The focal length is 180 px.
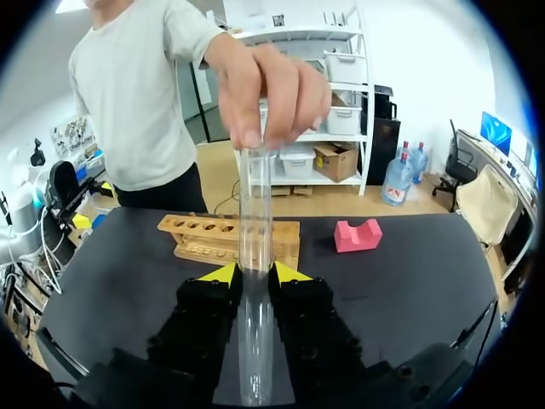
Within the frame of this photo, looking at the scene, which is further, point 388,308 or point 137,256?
point 137,256

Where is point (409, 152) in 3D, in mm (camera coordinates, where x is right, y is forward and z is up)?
(1484, 1304, 467)

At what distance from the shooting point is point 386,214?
128.1 cm

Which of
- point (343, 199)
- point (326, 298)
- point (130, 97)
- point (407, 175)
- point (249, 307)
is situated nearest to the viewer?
point (326, 298)

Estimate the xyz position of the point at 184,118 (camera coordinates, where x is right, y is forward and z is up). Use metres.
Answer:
(-1.573, 3.198, 1.657)

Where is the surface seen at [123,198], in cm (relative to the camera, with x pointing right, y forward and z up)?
(-51.1, 53.0, -0.1)

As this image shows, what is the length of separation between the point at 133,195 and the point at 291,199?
1335mm

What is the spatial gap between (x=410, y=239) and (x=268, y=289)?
0.353 metres

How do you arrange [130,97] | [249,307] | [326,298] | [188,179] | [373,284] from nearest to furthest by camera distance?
[326,298]
[249,307]
[373,284]
[130,97]
[188,179]

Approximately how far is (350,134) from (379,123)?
37.7 cm

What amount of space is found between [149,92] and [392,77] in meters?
2.006

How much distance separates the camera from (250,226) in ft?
0.349

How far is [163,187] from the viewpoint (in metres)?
0.518

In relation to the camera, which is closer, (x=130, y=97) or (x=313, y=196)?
(x=130, y=97)

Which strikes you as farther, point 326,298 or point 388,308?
point 388,308

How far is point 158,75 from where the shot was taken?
12.37 inches

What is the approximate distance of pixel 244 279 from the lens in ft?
0.322

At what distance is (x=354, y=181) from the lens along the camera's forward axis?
1486 millimetres

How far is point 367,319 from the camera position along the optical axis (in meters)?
0.183

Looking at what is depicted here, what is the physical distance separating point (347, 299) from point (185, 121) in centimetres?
388.0

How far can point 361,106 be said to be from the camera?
138.2 cm

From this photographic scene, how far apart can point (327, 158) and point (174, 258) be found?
140.2 centimetres

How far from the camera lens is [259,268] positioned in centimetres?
9.8
